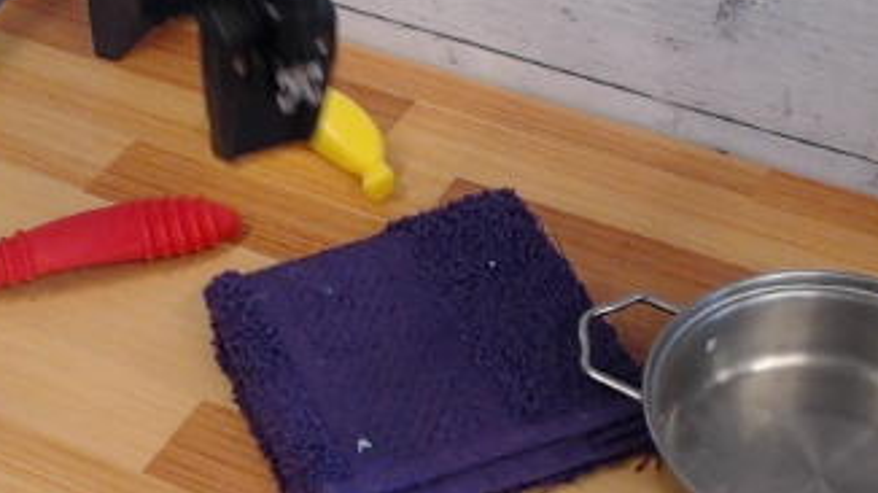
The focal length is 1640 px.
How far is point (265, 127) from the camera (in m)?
0.409
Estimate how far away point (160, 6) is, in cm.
44.0
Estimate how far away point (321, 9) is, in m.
0.376
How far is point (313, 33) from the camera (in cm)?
37.4
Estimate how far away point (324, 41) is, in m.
0.384
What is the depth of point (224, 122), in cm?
40.0
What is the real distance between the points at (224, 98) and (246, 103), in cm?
0.6
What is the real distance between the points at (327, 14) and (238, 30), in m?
0.022
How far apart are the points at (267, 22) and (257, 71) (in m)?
0.014
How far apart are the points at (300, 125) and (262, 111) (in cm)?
1.3
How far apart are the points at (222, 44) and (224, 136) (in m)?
0.034
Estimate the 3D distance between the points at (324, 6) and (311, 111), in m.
0.040
